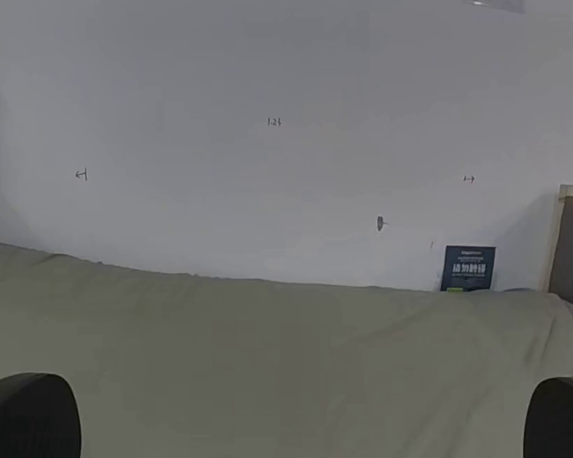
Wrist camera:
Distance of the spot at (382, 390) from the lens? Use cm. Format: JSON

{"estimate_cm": 66.1}

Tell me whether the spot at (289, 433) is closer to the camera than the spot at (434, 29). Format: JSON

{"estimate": true}

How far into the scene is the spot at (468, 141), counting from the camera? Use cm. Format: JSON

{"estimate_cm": 113.4}

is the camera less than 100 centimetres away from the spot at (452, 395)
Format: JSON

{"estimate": true}

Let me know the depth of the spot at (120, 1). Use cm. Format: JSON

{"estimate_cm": 110.6}

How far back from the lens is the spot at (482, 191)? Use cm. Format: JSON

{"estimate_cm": 116.3}

